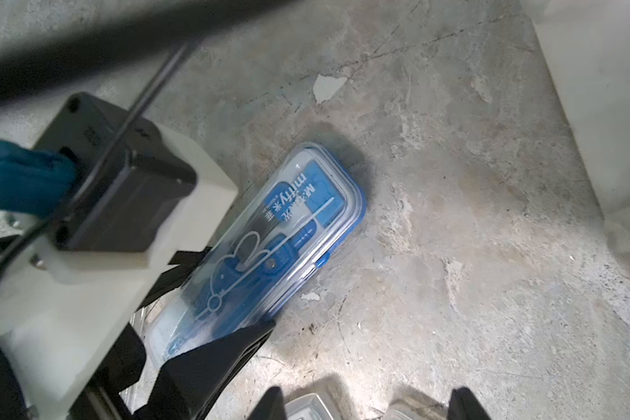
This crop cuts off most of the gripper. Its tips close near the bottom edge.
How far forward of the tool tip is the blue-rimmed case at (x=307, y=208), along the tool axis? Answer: The blue-rimmed case: 114 mm.
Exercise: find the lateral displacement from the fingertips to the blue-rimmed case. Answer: Around 28 mm left.
